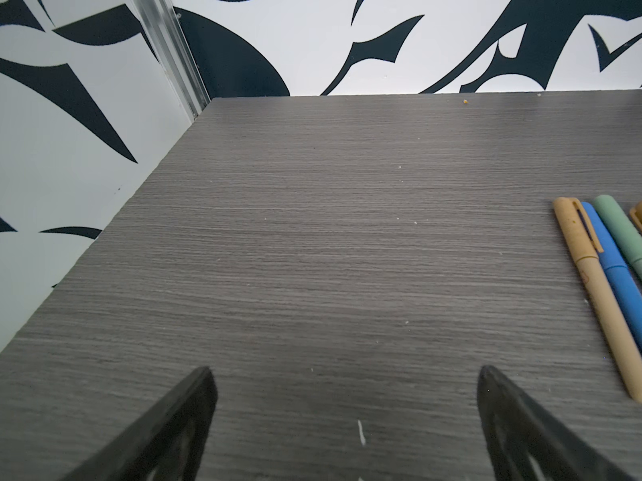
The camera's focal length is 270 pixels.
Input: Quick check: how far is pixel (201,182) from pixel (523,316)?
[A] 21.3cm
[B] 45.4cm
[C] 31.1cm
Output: C
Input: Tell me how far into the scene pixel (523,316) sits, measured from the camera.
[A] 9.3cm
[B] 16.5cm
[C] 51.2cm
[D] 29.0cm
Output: B
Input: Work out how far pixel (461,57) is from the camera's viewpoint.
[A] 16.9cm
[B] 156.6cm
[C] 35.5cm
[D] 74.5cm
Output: C
